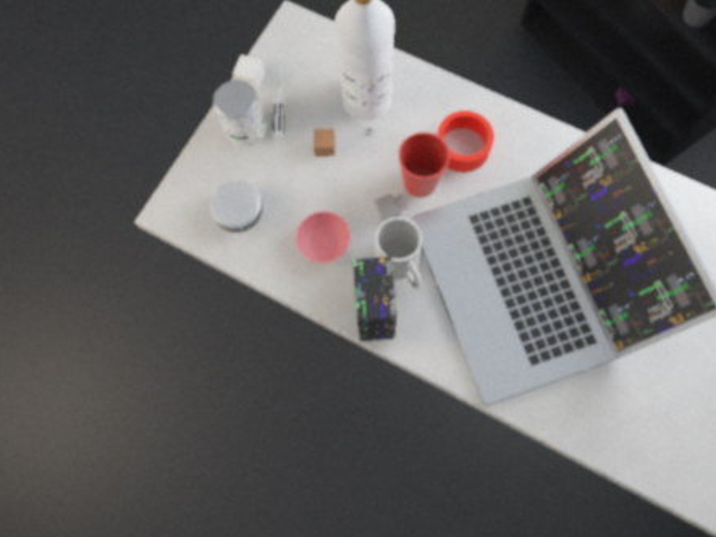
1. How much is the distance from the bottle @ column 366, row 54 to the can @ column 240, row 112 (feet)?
0.8
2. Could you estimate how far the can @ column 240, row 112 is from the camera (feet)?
3.9
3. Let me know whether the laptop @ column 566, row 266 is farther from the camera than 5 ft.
No
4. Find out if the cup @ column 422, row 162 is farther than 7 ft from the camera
No
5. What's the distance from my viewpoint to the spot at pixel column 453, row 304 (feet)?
3.9
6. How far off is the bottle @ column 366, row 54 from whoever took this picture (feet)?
3.6
